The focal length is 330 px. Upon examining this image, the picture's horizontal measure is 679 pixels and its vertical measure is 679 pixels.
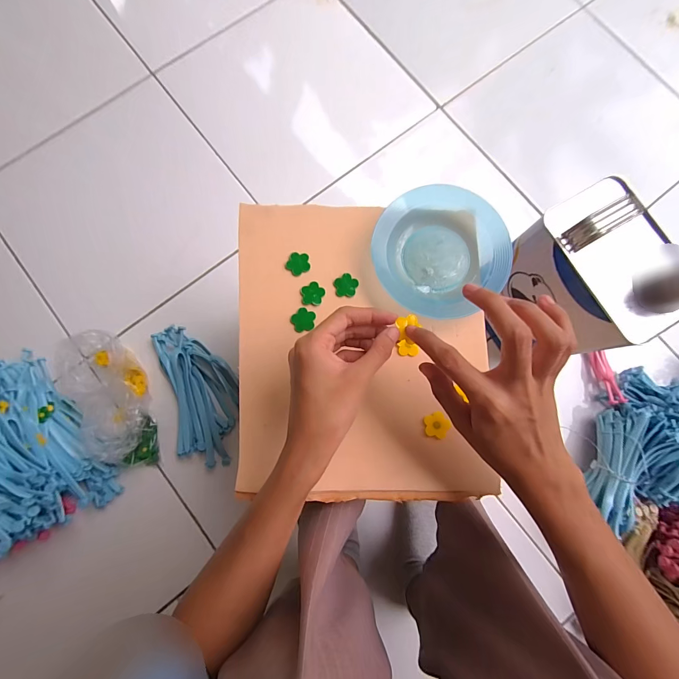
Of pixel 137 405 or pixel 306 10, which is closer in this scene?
pixel 137 405

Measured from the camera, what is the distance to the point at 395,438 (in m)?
0.306

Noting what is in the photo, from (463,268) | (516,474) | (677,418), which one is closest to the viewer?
(516,474)

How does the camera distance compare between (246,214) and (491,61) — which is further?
(491,61)

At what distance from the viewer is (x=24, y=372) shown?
0.471 metres

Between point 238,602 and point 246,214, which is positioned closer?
point 238,602

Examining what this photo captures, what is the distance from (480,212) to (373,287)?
12.7cm

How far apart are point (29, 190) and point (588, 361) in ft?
3.375

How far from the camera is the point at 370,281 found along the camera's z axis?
326mm

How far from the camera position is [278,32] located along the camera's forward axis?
0.654 metres

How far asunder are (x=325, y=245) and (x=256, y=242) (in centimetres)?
7.0

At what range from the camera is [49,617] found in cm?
52.0

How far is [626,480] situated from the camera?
1.525 ft

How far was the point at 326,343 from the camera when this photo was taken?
242 mm

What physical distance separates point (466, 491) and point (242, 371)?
23.2 centimetres

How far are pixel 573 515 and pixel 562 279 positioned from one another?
24.4 cm

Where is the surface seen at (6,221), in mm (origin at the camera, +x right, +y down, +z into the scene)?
(-590, -210, 583)

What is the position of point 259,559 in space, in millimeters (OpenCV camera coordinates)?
(-56, 156, 234)

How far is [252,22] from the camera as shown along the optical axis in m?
0.648

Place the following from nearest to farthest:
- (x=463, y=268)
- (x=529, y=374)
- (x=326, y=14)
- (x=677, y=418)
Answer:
(x=529, y=374) → (x=463, y=268) → (x=677, y=418) → (x=326, y=14)

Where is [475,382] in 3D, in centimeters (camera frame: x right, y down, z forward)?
(9.1, 2.9, 22.1)

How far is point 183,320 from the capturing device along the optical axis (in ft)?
1.875

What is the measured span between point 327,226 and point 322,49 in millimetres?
575
